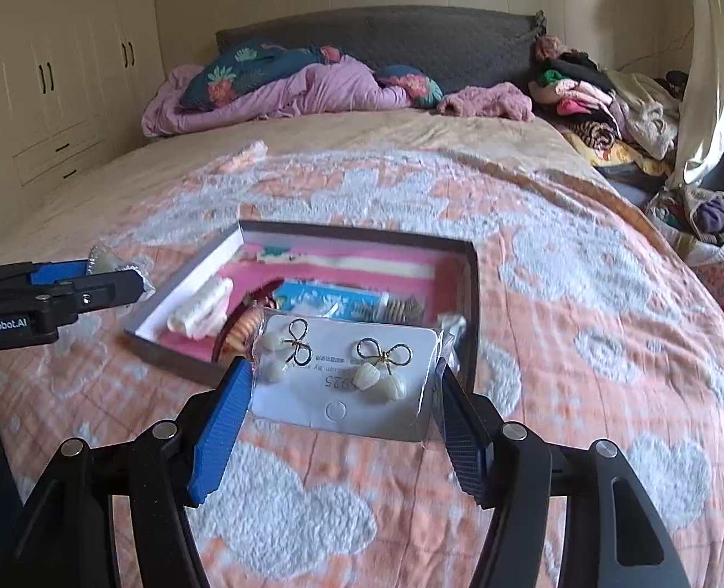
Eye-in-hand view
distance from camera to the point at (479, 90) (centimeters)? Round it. 126 cm
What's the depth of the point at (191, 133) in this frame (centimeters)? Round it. 135 cm
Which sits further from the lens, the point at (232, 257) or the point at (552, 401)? the point at (232, 257)
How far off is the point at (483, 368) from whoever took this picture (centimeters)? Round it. 27 cm
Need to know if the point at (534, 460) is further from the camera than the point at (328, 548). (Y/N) N
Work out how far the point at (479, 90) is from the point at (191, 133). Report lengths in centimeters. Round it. 137 cm
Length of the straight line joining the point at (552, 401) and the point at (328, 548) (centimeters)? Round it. 20 cm
